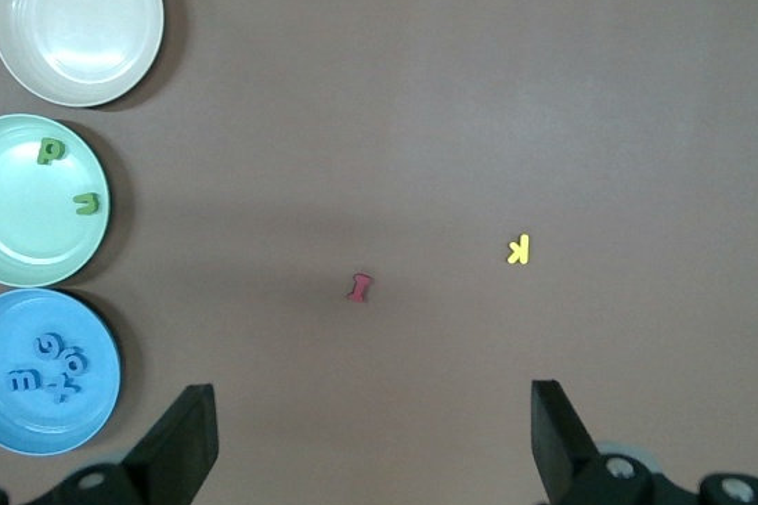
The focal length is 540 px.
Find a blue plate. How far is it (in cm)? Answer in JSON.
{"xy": [40, 352], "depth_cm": 63.1}
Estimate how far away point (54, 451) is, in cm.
62.1
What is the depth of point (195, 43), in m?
0.62
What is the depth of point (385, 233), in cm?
61.7
